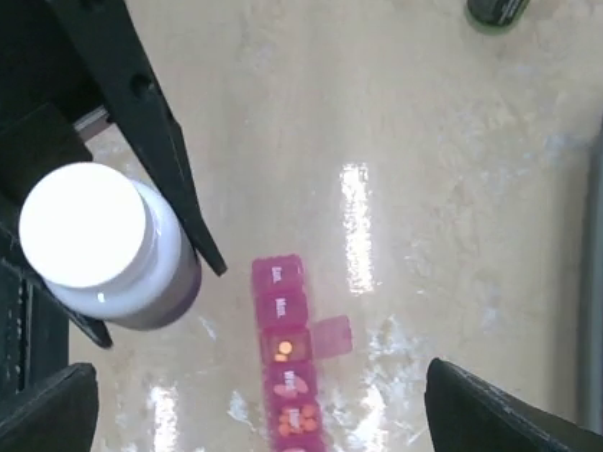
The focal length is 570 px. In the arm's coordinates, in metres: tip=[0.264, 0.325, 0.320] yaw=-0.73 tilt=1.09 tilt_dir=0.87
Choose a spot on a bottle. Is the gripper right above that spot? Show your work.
Bottle: pixel (104, 239)
Going straight down, the gripper lands at: (285, 409)
Error right in the picture ≈ -0.047 m
Error up in the picture ≈ 0.041 m
Picture right, in the arm's axes = (cos(yaw), sin(yaw)) = (cos(-0.73), sin(-0.73)) = (0.745, -0.667)
Picture up, in the arm's axes = (-sin(yaw), cos(yaw)) = (0.667, 0.745)
Move = error right × picture right + error up × picture up = -0.047 × (0.745, -0.667) + 0.041 × (0.667, 0.745) = (-0.008, 0.062) m
Goal = tip + move = (0.264, 0.325) + (-0.008, 0.062) = (0.256, 0.387) m
Distance to move = √((-0.008)² + 0.062²) = 0.063 m
Lined up (within 0.02 m)? 0.063 ≥ 0.02, so no
